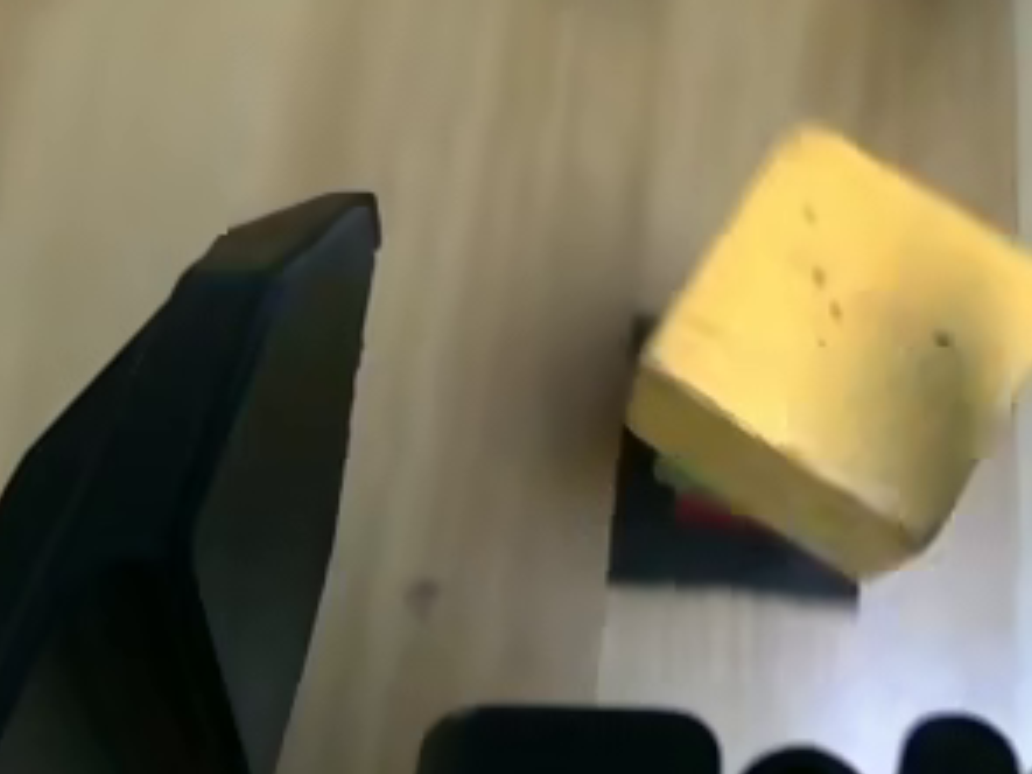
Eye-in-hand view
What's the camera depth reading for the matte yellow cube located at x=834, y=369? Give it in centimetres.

Close to 15.5 cm.

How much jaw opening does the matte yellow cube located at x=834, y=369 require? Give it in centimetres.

Best guess: 3.8 cm.

